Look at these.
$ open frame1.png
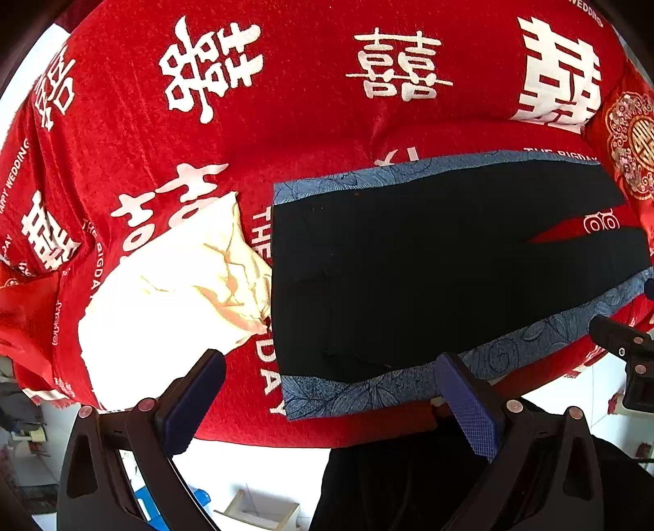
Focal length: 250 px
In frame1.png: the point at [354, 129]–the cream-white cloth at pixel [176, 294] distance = 0.44 meters
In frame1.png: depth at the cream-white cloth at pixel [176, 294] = 0.37 meters
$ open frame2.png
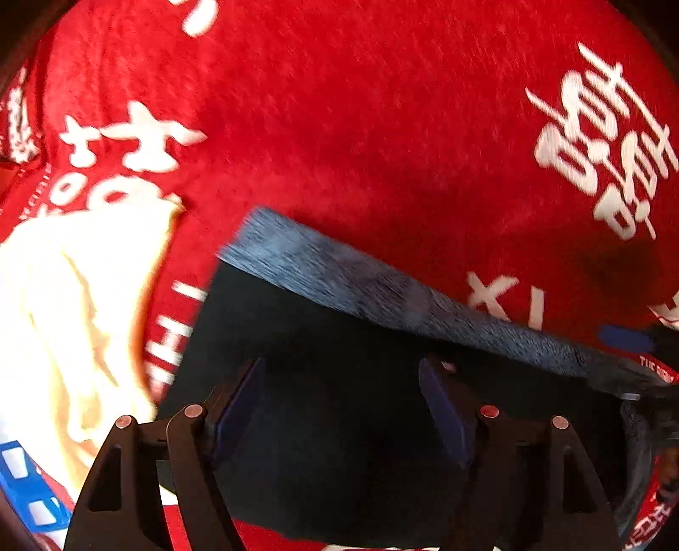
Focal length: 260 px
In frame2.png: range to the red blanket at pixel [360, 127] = 0.19 meters
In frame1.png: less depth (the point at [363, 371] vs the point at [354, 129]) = The point at [363, 371]
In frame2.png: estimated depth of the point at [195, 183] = 0.21 meters
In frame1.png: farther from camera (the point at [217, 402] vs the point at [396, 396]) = The point at [217, 402]
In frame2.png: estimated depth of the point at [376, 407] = 0.15 meters
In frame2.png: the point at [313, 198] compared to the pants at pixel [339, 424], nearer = The pants at pixel [339, 424]
